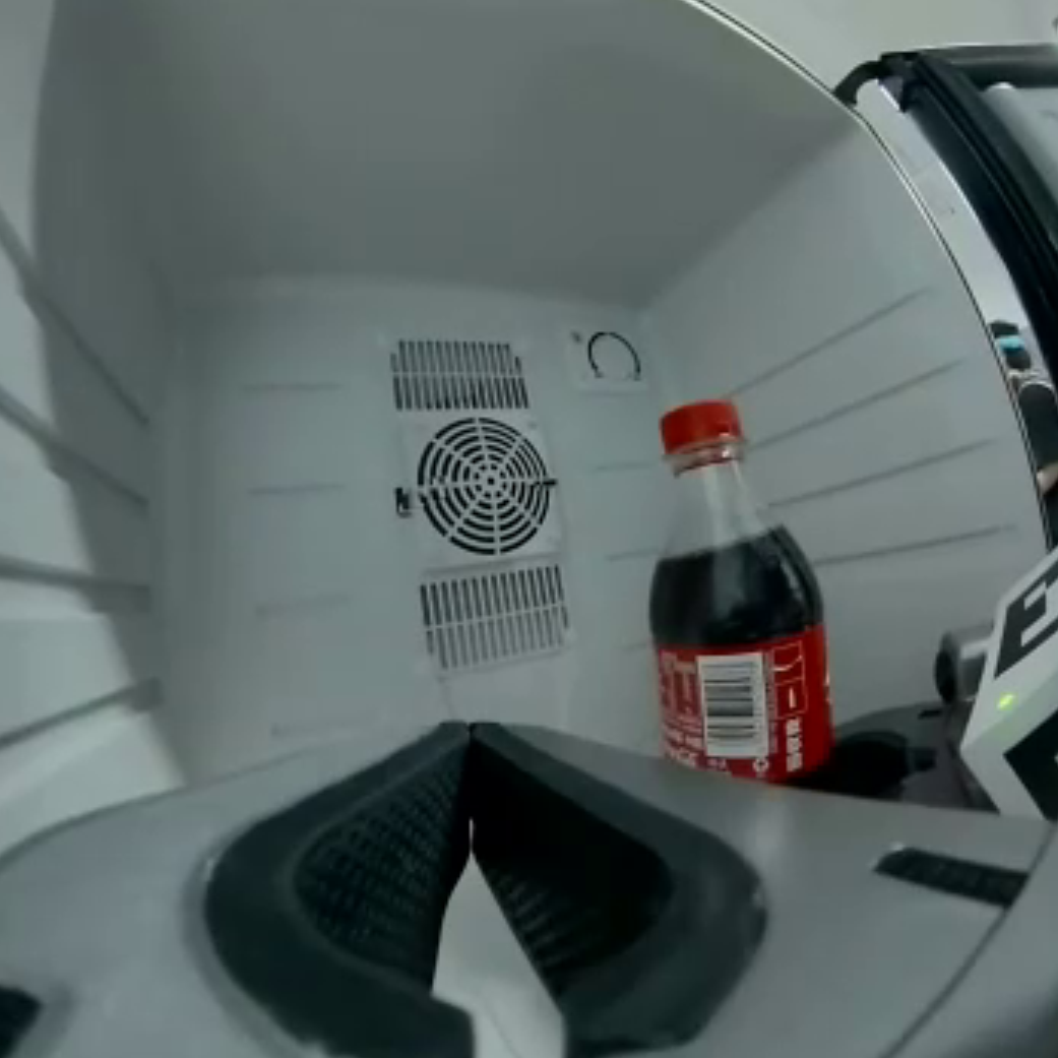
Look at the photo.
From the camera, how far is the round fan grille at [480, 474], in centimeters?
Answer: About 27cm from the camera.
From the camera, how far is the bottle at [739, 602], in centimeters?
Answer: About 13cm from the camera.
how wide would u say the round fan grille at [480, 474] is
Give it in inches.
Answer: roughly 3in
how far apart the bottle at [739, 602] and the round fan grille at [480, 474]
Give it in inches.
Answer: 7in or so.
